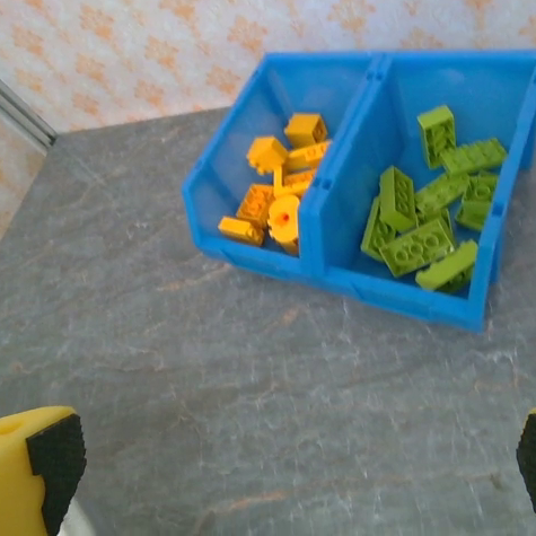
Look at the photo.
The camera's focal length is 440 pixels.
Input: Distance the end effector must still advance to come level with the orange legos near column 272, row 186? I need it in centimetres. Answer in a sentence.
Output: For the fingertips to be even with the orange legos near column 272, row 186, the arm must advance 43.5 centimetres.
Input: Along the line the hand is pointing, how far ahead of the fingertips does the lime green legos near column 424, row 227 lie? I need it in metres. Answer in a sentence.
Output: Ignoring sideways offset, the lime green legos near column 424, row 227 is ahead of the fingertips along the approach axis by 0.316 metres.
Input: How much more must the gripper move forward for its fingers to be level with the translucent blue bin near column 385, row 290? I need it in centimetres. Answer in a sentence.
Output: In the gripper's forward direction, the gap from the tips to the translucent blue bin near column 385, row 290 measures 26.4 centimetres.
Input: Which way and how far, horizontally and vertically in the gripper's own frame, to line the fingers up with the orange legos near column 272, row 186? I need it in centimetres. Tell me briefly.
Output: You'd move 3.2 centimetres left and 7.5 centimetres down.
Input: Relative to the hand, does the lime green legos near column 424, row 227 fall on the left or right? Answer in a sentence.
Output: Relative to the gripper, the lime green legos near column 424, row 227 is on the right.
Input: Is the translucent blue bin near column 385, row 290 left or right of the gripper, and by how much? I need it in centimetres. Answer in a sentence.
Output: Lining my fingers up with the translucent blue bin near column 385, row 290 takes a sideways move of 7.4 centimetres right.
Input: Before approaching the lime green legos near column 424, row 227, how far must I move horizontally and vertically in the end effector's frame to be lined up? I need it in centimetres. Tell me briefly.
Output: Move the gripper 11.7 centimetres right and 7.9 centimetres down.
